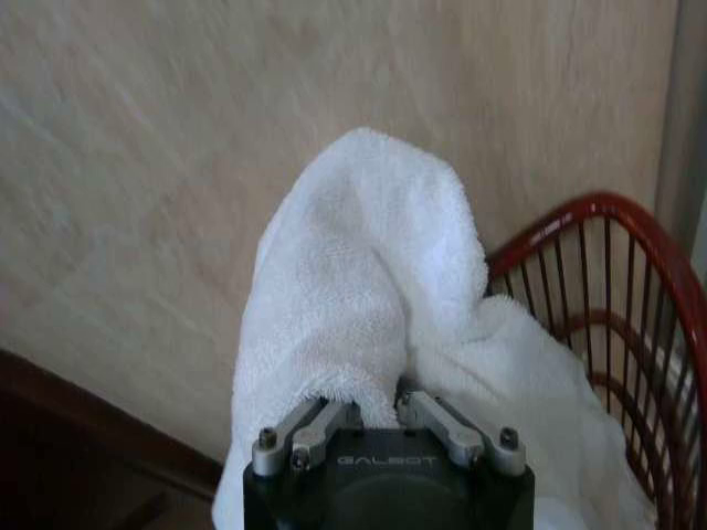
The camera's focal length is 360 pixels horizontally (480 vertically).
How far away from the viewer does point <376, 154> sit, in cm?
23.6 centimeters
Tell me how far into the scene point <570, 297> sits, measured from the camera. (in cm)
37.2 centimeters
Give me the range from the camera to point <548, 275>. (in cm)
35.2 centimeters
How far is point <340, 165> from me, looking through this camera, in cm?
23.4 centimeters
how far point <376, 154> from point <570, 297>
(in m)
0.259 meters
